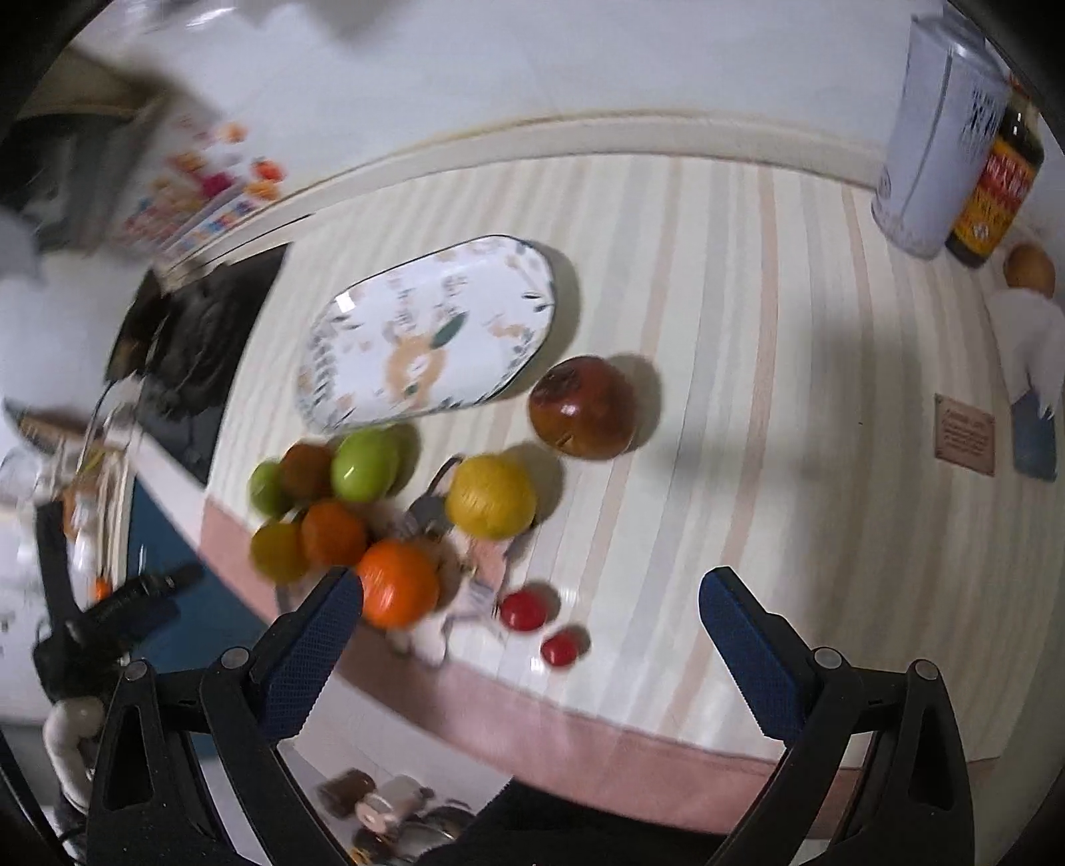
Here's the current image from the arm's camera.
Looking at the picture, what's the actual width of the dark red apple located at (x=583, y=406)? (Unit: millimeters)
66 mm
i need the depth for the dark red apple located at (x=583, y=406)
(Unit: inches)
9.0 in
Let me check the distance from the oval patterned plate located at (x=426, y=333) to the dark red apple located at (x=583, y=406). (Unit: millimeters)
188 mm
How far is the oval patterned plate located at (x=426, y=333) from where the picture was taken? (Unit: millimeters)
347 mm
